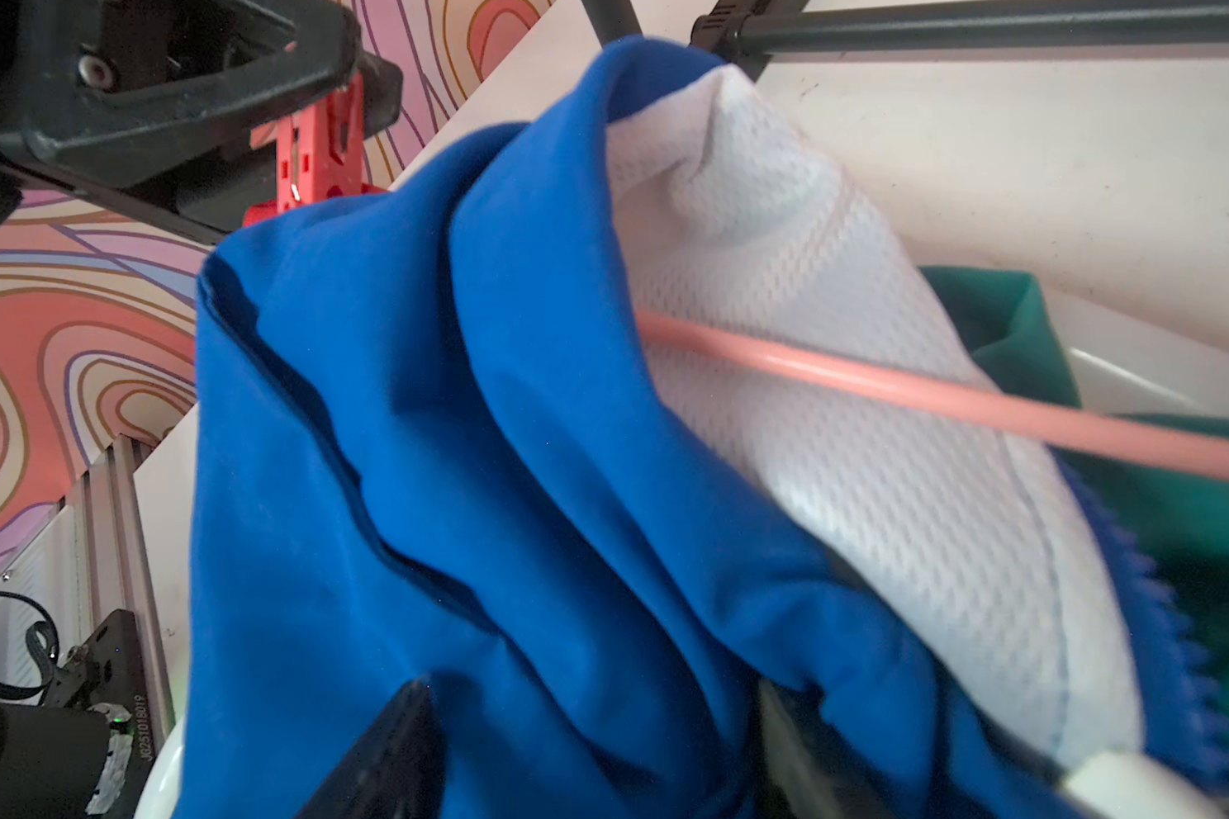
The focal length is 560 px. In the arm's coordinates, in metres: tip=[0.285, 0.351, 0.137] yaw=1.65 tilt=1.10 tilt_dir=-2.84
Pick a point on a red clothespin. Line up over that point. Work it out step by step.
Red clothespin: pixel (320, 156)
Spot straight below the gripper: (751, 752)
Error right in the picture ~ -0.066 m
Error up in the picture ~ 0.126 m
Picture right, in the arm's axes = (cos(yaw), sin(yaw)) = (cos(1.65), sin(1.65)) = (-0.079, 0.997)
Picture up, in the arm's axes = (-sin(yaw), cos(yaw)) = (-0.997, -0.079)
Move = error right * picture right + error up * picture up = -0.066 * (-0.079, 0.997) + 0.126 * (-0.997, -0.079) = (-0.120, -0.076) m
Goal = tip + move = (0.285, 0.351) + (-0.120, -0.076) = (0.165, 0.275) m
Length of the move = sqrt((-0.120)**2 + (-0.076)**2) = 0.142 m
Lined up before moving (within 0.02 m)? 0.142 >= 0.02, so no
